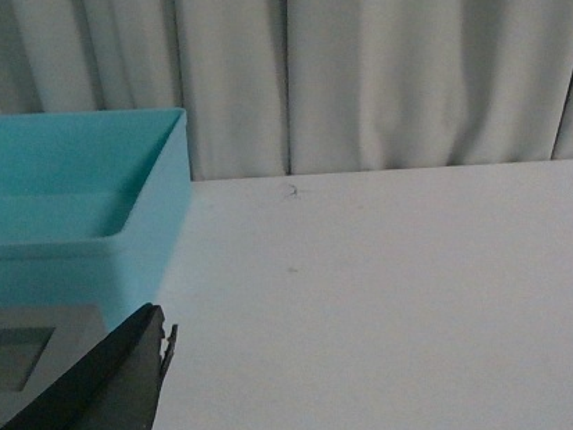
To aim at the square-recess cube @ (0,357), where should the TCP go, across and up or down? (Unit: mm) Left by 213 millimeters; down by 202 millimeters.
how much further does the gripper need to advance to be level with the square-recess cube @ (0,357)
(Unit: mm) Around 171 millimeters.
